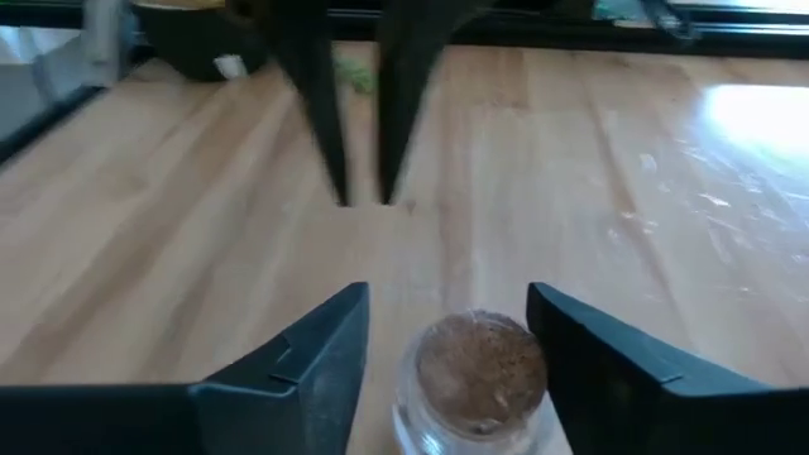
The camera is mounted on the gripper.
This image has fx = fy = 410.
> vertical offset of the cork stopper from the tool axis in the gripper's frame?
down: 0.008 m
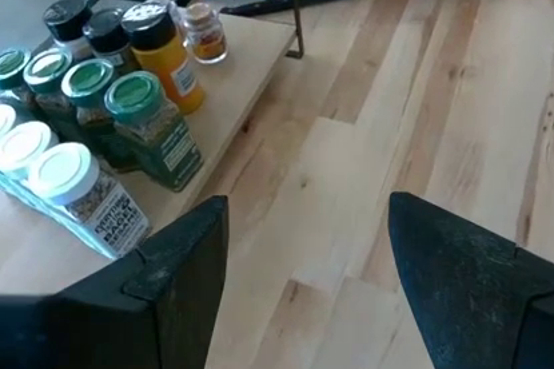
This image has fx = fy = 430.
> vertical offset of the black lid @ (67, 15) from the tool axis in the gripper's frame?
up: 0.026 m
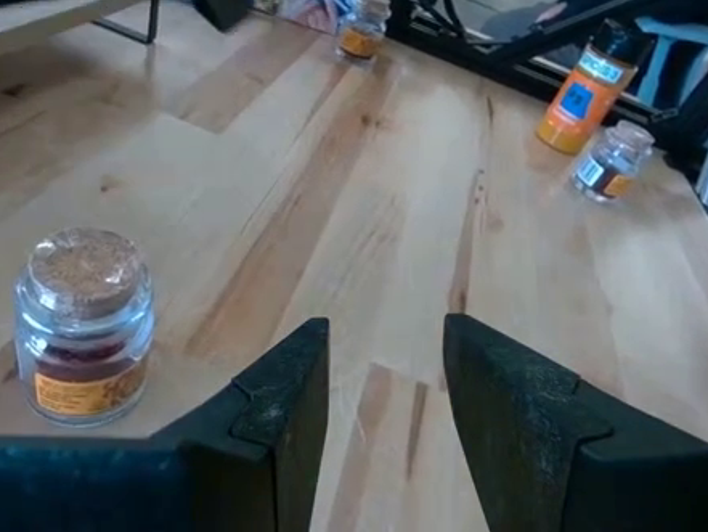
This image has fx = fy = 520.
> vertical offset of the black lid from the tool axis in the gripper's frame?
up: 0.070 m
